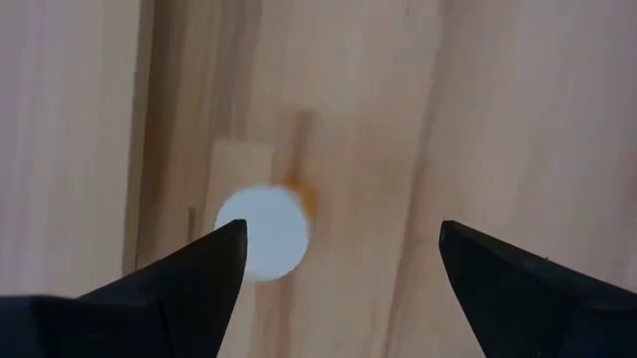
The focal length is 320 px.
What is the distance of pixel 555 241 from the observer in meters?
0.208

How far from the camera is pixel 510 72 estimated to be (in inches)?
7.76

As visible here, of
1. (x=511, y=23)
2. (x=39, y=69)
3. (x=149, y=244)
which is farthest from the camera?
(x=149, y=244)

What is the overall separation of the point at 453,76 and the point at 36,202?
0.844ft

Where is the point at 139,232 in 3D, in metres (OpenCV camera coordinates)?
(-0.128, 0.036, 0.227)

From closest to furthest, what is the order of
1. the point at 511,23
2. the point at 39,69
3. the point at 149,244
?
the point at 39,69
the point at 511,23
the point at 149,244

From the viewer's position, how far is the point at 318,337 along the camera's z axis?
229 millimetres

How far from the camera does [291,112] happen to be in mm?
210

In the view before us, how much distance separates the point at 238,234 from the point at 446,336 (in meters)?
0.192

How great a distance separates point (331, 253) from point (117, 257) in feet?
0.424

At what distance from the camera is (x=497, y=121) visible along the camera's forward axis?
0.201m

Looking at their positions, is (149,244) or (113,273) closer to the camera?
(113,273)

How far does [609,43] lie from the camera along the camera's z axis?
7.52 inches

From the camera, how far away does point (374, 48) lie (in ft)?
0.660

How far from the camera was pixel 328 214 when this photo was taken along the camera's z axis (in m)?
0.217

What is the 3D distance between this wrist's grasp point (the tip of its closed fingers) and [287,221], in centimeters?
4.8

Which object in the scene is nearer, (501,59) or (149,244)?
(501,59)

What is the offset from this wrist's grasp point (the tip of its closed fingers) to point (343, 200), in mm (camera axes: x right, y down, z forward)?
(5, -7, 105)

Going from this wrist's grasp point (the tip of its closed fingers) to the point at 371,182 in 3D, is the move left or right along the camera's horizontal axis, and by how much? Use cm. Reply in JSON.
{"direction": "right", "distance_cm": 2.3}

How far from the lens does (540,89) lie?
0.197m

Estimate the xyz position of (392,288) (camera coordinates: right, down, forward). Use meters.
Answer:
(0.049, 0.073, 0.220)

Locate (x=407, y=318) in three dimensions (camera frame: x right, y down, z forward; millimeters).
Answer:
(60, 95, 222)

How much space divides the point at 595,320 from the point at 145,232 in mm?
243

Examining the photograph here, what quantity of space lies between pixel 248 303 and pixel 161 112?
0.476ft

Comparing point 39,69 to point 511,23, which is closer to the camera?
point 39,69

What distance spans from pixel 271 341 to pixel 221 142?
0.479 feet

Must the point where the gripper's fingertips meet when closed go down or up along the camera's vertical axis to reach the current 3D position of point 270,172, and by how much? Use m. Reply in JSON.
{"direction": "up", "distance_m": 0.025}
